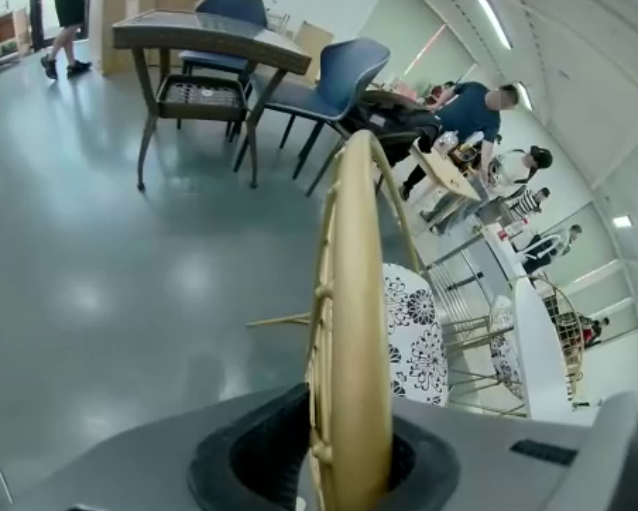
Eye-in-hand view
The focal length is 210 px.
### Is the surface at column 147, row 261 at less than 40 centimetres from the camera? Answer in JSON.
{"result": false}

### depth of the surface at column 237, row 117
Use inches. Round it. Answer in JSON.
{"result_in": 36}

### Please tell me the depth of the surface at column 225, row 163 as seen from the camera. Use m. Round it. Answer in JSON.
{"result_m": 1.20}

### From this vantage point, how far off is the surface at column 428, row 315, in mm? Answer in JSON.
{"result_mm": 457}

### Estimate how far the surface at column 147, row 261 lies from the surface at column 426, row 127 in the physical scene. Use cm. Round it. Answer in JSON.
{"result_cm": 141}

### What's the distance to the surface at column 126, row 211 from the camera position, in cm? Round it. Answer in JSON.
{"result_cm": 77}

